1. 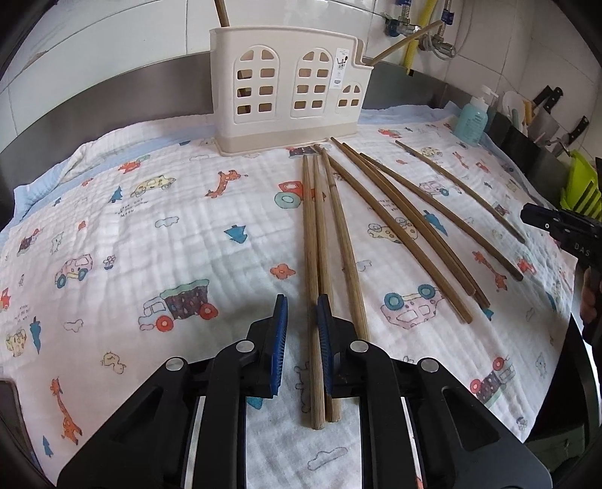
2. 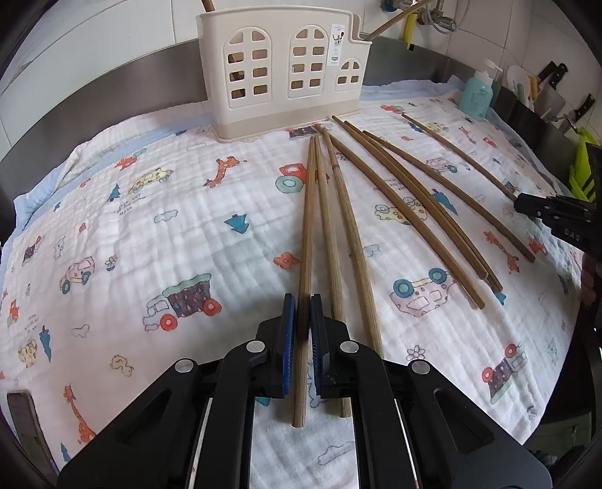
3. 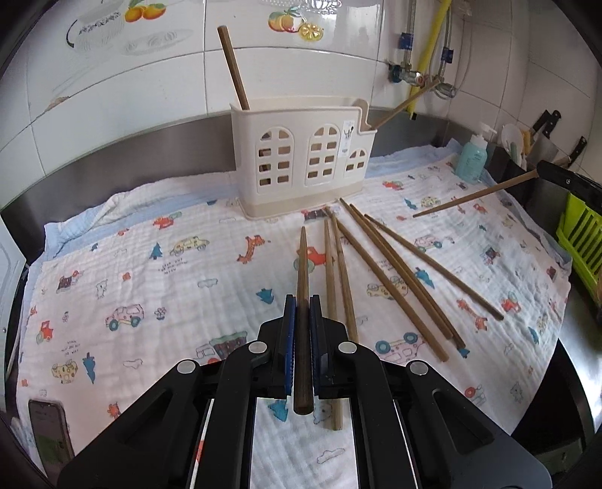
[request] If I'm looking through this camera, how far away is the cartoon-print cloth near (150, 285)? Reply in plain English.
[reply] The photo places the cartoon-print cloth near (150, 285) at a depth of 20.6 cm.
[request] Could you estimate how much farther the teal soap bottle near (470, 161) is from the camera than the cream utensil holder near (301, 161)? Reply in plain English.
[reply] The teal soap bottle near (470, 161) is more remote from the camera than the cream utensil holder near (301, 161) by 16.6 cm.
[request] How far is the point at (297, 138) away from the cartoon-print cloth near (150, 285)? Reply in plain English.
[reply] Going straight from the point at (297, 138) to the cartoon-print cloth near (150, 285) covers 22.6 cm.
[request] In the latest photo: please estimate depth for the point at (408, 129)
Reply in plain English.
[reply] Looking through the camera, the point at (408, 129) is about 47.7 cm away.
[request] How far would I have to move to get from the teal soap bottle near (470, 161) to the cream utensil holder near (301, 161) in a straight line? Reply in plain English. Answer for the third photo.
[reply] The distance from the teal soap bottle near (470, 161) to the cream utensil holder near (301, 161) is 45.0 cm.
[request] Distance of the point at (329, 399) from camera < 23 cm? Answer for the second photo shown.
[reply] yep
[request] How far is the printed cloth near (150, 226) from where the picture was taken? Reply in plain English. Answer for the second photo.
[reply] The camera is separated from the printed cloth near (150, 226) by 15.2 cm.
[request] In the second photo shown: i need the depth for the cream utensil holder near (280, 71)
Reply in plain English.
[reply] In camera coordinates, the cream utensil holder near (280, 71) has a depth of 17.9 cm.
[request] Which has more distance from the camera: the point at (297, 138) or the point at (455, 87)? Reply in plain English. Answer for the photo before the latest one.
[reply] Of the point at (455, 87) and the point at (297, 138), the one farther from the camera is the point at (455, 87).
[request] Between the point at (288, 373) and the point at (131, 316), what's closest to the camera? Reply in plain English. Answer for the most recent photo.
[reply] For the point at (288, 373) versus the point at (131, 316), closer to the camera is the point at (288, 373).
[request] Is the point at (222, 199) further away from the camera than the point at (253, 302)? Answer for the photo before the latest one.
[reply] yep
